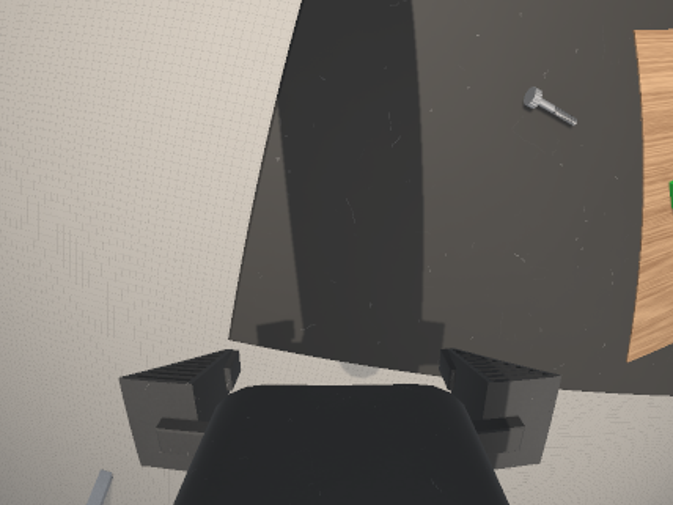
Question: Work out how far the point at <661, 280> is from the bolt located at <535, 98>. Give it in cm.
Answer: Looks like 22.9 centimeters.

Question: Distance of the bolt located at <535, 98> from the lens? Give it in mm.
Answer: About 258 millimeters.

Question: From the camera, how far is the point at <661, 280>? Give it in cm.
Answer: About 33.6 centimeters.

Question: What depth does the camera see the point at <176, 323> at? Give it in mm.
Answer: I'd say 1336 millimeters.

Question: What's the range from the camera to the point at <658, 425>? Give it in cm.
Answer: Estimated at 175.3 centimeters.

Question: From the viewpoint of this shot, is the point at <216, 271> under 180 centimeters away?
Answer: Yes

